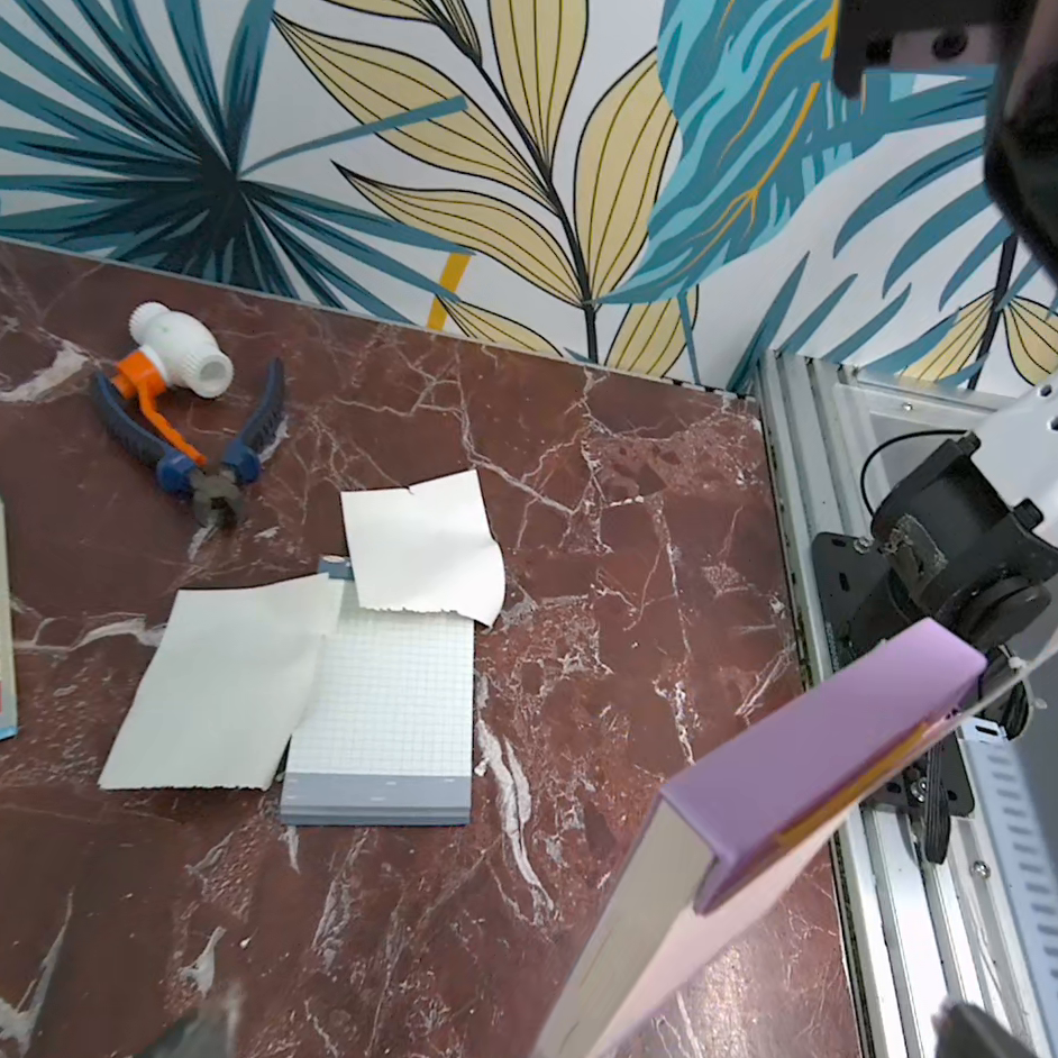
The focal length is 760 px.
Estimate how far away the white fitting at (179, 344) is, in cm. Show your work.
Physical size ≈ 8.0 cm
Edges: (146, 302), (219, 395)
Apparent size = √((219 − 146)² + (395 − 302)²) = 118 px
Depth = focal length × physical size ÷ apparent size = 760 × 8.0 ÷ 118 = 51.5 cm
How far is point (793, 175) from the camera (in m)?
0.58
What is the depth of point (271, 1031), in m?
0.32
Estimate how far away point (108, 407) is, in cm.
47.6
